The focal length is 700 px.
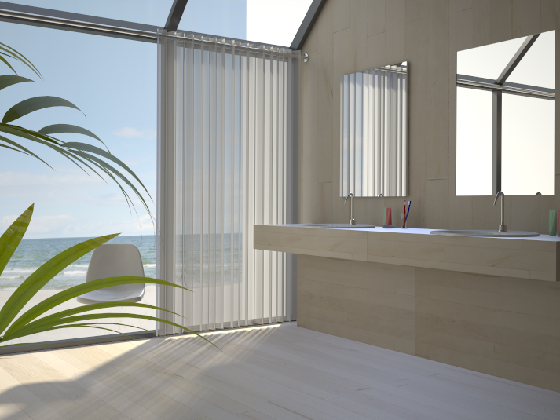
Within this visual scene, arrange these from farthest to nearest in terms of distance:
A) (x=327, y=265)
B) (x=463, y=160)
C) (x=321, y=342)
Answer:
(x=327, y=265) → (x=321, y=342) → (x=463, y=160)

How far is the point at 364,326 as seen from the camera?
4656 mm

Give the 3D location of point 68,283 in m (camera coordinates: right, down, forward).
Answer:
(-4.40, 1.52, 14.38)

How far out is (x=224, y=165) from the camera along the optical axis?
5004 millimetres

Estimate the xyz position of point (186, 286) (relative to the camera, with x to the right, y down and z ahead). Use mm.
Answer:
(-652, 531, 4841)

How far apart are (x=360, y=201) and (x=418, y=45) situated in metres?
1.13

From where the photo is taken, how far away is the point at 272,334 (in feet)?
16.2

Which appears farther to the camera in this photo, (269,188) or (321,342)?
(269,188)

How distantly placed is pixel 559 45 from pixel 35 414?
3127 millimetres

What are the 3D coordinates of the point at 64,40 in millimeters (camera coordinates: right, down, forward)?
(-4477, -3517, 14274)

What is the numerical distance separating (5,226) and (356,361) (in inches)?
450

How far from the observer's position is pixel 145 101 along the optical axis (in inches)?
586

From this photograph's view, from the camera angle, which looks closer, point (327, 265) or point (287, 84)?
point (327, 265)

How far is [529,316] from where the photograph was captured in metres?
3.63

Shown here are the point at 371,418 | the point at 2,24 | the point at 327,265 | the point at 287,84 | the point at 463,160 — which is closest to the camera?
the point at 371,418

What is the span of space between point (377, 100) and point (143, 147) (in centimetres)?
1081

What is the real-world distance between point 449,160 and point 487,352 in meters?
1.15

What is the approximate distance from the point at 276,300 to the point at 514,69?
239 centimetres

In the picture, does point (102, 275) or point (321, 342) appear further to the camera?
point (321, 342)

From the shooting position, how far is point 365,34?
15.8 feet

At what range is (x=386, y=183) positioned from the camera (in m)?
4.64

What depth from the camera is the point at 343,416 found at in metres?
3.07

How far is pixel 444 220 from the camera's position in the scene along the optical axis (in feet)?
14.0
